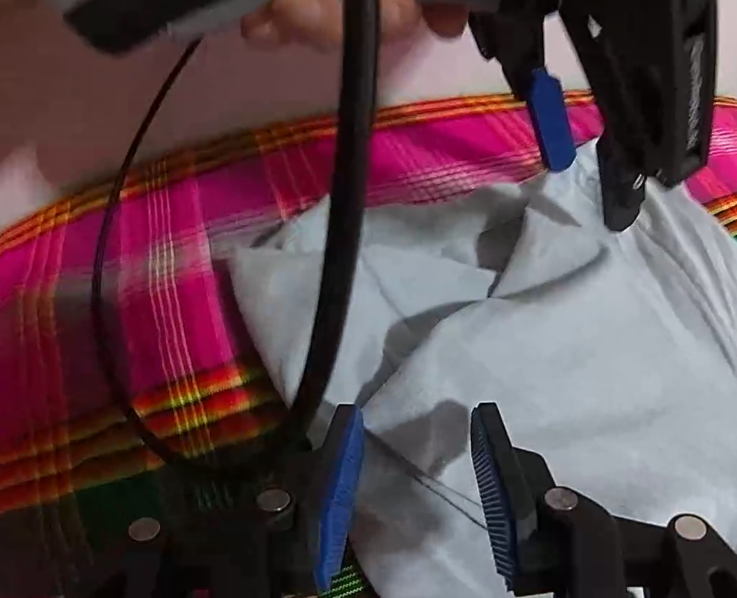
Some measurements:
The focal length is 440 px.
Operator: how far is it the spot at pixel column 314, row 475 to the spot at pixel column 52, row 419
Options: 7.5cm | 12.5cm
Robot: 12.5cm
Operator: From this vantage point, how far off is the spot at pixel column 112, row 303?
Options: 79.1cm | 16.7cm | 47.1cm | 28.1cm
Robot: 16.7cm
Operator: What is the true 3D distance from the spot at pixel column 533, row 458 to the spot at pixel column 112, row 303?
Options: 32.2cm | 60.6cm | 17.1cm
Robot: 17.1cm
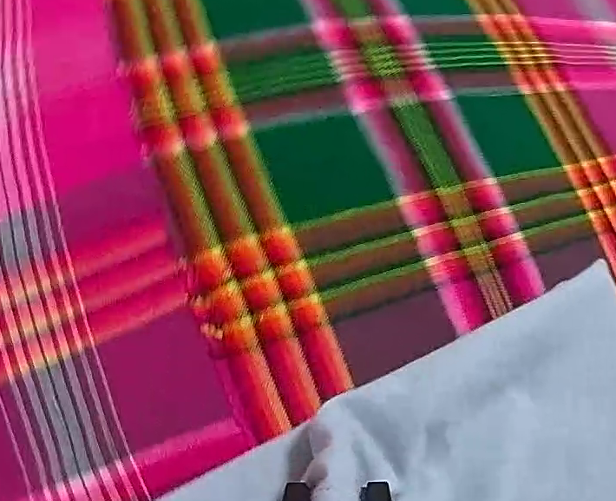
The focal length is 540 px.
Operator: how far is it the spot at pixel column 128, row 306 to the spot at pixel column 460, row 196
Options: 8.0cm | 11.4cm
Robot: 11.4cm
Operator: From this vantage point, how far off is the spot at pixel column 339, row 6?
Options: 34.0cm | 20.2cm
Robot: 20.2cm
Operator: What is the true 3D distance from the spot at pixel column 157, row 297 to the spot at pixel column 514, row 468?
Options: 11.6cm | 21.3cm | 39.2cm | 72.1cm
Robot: 11.6cm
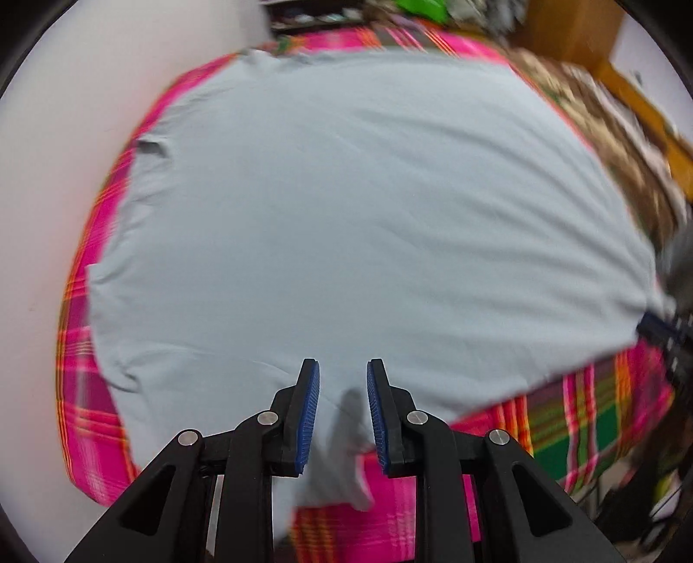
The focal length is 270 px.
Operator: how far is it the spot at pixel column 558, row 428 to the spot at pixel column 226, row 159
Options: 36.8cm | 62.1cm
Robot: 36.8cm
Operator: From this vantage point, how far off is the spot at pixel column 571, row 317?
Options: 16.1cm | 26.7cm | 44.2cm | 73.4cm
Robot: 16.1cm
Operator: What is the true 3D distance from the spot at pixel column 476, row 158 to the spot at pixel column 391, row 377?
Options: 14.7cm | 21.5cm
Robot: 21.5cm
